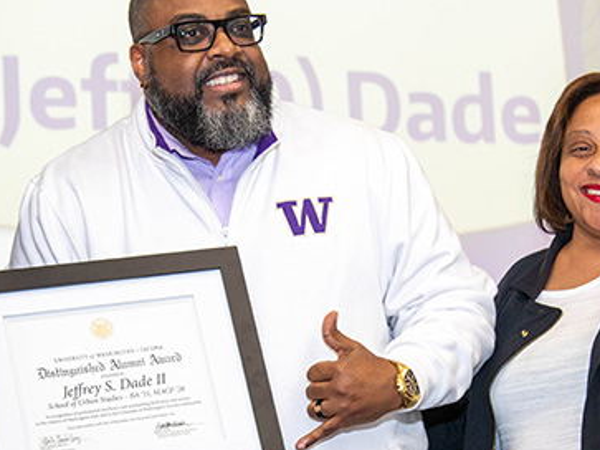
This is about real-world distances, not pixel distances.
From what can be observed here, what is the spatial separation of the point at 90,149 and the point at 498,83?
1.57m

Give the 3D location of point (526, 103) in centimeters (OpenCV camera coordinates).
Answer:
(68, -36, 345)

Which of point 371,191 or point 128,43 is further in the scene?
point 128,43

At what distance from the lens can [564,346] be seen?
2198 millimetres

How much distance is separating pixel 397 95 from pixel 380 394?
158 cm

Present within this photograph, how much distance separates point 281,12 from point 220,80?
112 centimetres

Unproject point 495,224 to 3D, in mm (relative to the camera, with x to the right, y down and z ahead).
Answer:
(577, -2, 3388)

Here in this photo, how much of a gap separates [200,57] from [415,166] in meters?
0.47

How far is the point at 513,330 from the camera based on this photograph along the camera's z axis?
2.29 metres

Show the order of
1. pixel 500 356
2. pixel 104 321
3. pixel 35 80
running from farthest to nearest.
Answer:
pixel 35 80 > pixel 500 356 > pixel 104 321

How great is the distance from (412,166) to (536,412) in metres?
0.53

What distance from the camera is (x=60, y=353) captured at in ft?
6.18

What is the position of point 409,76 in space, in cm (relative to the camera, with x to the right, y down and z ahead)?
(32, -43, 336)

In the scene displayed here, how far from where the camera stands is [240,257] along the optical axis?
208cm

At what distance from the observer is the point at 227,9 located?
222cm

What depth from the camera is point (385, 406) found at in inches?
76.1

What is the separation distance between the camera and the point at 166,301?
1.95m

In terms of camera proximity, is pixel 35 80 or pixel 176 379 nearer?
pixel 176 379

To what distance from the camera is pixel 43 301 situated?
1.90 meters

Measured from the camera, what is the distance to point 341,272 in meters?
2.11

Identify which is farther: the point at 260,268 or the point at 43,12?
the point at 43,12

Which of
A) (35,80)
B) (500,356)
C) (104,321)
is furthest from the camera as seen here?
(35,80)

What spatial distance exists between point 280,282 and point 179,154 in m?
0.34
